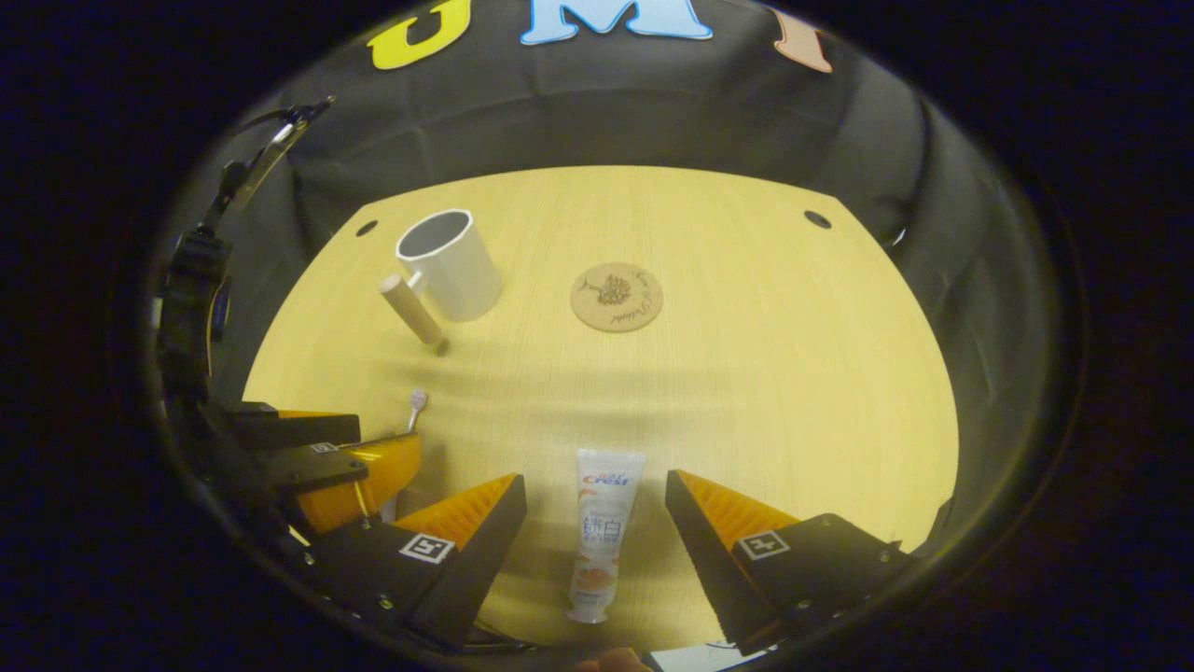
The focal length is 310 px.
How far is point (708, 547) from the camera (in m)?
0.087
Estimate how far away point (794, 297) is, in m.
0.281
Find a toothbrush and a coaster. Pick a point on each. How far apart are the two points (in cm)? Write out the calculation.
Toothbrush: at (416, 395), depth ≈ 23.6 cm
Coaster: at (616, 287), depth ≈ 29.3 cm
Gap across the image ≈ 21.1 cm
Depth gap = 29.3 - 23.6 = 5.7 cm
Straight-line distance = √(gap across the image² + depth gap²) = √(21.1² + 5.7²) = 21.9 cm
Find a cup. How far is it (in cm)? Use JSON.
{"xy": [441, 253], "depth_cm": 19.9}
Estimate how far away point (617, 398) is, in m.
0.235
